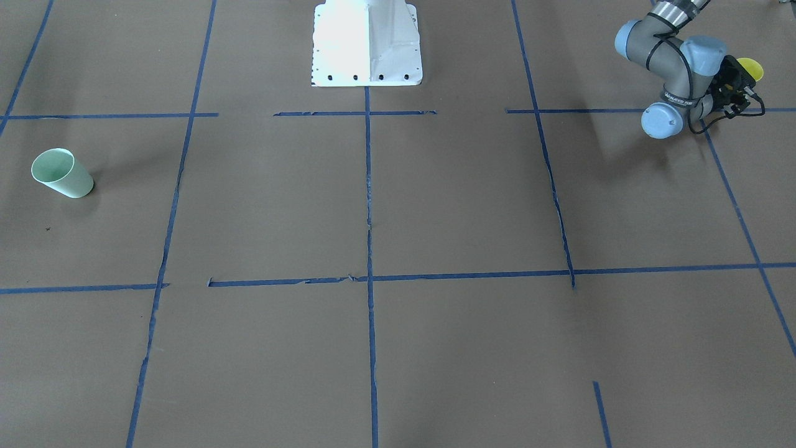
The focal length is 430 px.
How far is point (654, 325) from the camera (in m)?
0.82
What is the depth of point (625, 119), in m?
1.02
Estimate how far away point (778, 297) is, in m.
0.85
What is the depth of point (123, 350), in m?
0.76
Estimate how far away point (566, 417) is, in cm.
74.6
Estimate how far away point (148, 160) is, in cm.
92.3
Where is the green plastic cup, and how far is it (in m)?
(57, 168), 0.850 m
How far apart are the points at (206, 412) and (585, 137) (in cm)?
96.4
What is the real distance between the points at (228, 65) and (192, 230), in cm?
43.4
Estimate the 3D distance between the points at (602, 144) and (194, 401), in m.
0.99
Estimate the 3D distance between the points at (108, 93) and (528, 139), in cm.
97.2
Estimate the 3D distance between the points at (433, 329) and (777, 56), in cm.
117.8
